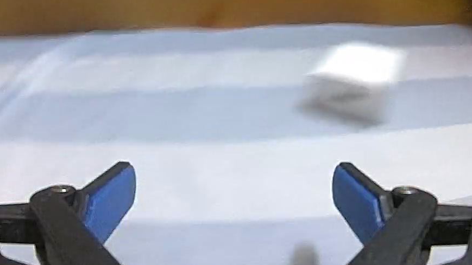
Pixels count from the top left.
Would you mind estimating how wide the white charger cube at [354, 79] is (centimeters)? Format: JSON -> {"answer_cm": 4.8}
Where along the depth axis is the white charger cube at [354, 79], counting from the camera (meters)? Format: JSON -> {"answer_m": 0.232}
